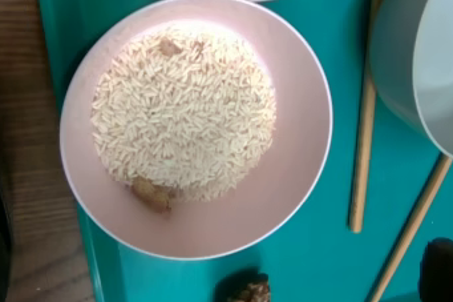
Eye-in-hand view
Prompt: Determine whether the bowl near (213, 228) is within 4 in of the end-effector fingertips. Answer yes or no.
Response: No

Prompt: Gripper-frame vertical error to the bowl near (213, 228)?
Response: Down: 3.0 in

